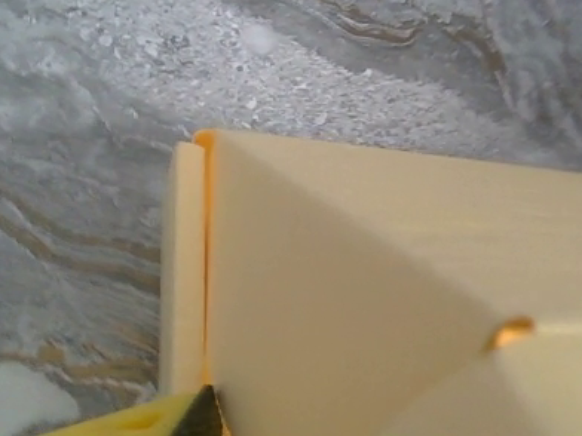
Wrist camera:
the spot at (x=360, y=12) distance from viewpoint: 214mm
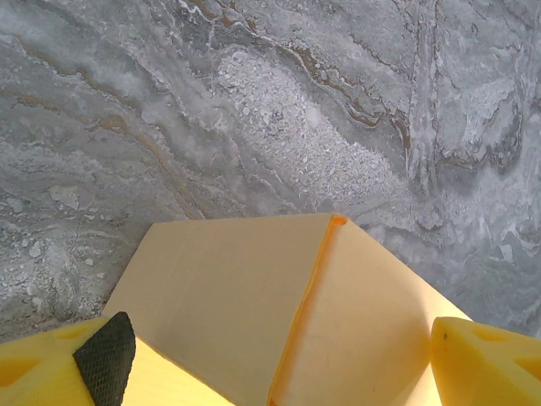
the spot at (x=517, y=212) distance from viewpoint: 408mm
